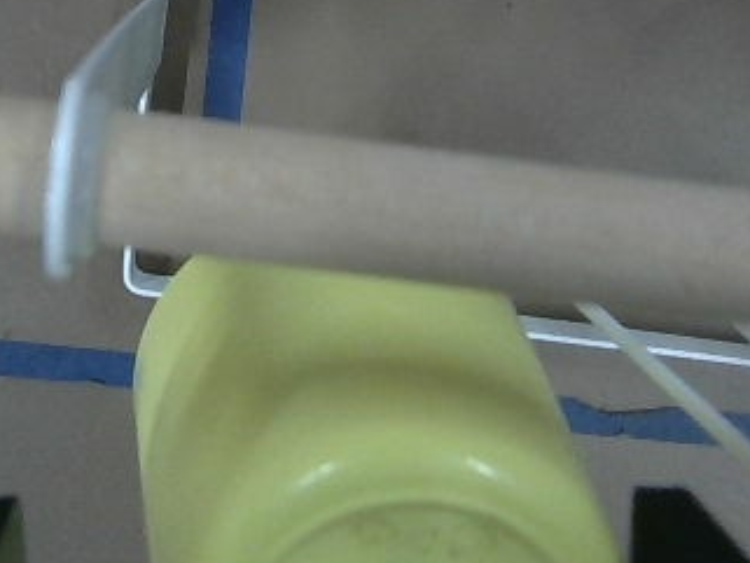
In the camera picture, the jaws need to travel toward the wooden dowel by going up.
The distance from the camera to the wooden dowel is 10.4 cm.
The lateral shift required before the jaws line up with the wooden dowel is 3.3 cm to the right.
